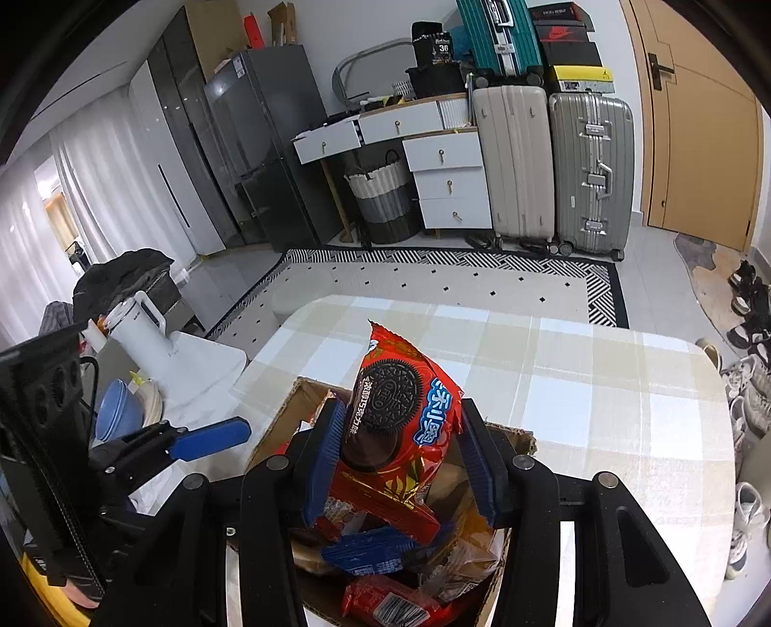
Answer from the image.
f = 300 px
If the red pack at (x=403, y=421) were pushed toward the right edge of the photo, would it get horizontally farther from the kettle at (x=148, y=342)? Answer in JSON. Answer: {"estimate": "yes"}
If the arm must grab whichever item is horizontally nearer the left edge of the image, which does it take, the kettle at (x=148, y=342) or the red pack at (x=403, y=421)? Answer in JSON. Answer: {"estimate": "the kettle"}
